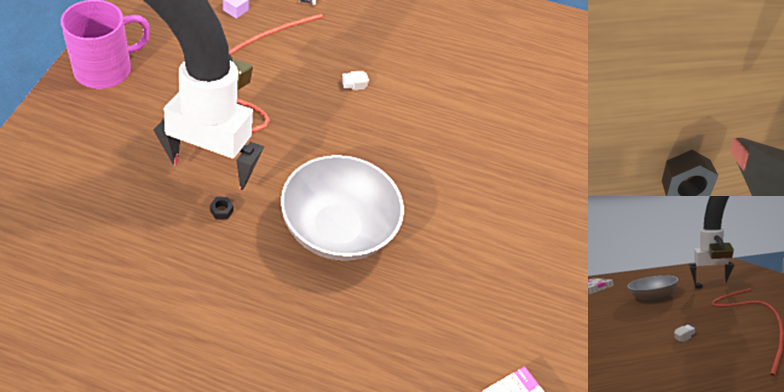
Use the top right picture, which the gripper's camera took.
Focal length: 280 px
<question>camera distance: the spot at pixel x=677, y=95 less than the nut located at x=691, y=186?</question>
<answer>Yes.</answer>
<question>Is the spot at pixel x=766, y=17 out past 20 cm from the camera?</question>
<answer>No.</answer>
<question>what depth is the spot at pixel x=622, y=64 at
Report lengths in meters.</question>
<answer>0.117</answer>
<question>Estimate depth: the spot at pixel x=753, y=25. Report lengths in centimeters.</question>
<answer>12.7</answer>
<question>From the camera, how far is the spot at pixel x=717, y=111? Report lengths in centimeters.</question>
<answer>14.3</answer>
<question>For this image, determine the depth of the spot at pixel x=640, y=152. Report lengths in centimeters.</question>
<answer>14.1</answer>
